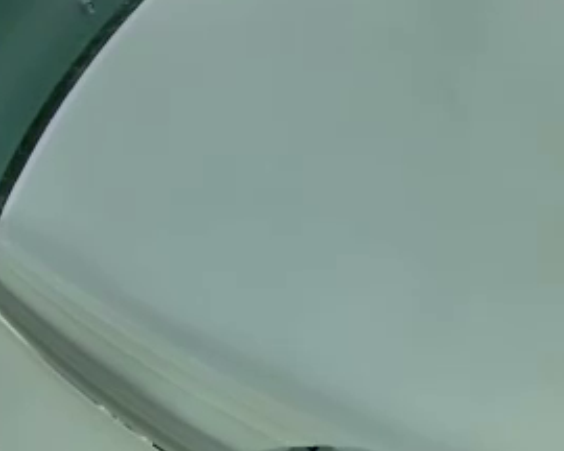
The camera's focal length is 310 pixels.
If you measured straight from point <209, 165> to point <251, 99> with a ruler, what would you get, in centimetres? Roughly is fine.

13 centimetres

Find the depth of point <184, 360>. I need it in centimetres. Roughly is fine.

38 centimetres

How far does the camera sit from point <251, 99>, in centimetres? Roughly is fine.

52 centimetres

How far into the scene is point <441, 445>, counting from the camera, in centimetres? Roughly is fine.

28 centimetres

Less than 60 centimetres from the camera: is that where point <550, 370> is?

Yes

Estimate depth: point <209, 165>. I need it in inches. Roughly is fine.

19 inches

